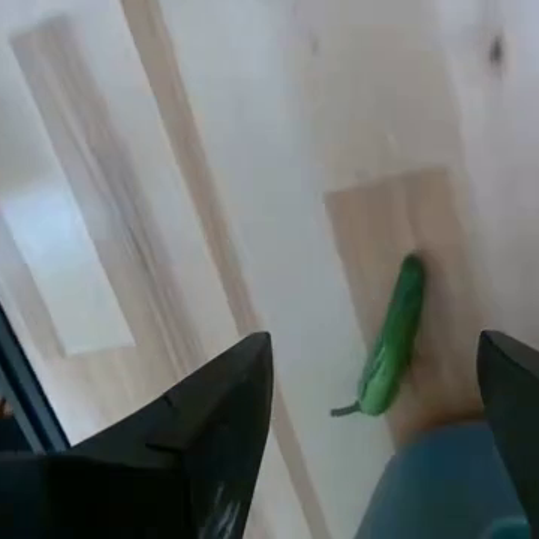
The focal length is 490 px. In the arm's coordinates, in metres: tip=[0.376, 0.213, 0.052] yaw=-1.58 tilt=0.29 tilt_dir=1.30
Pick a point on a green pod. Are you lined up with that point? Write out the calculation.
Green pod: at (391, 339)
Where the gripper would land: (406, 297)
Offset right in the image ≈ -0.004 m
Offset up in the image ≈ -0.014 m
Image right, in the arm's axes = (cos(yaw), sin(yaw)) = (cos(-1.58), sin(-1.58)) = (-0.009, -1.000)
Image up, in the arm's axes = (-sin(yaw), cos(yaw)) = (1.000, -0.009)
Move = offset right × image right + offset up × image up = -0.004 × (-0.009, -1.000) + (-0.014) × (1.000, -0.009) = (-0.014, 0.004) m
New position = tip + move = (0.376, 0.213) + (-0.014, 0.004) = (0.362, 0.217) m
Distance to move = √((-0.014)² + 0.004²) = 0.015 m
Lined up (within 0.02 m)? 0.015 < 0.02, so yes
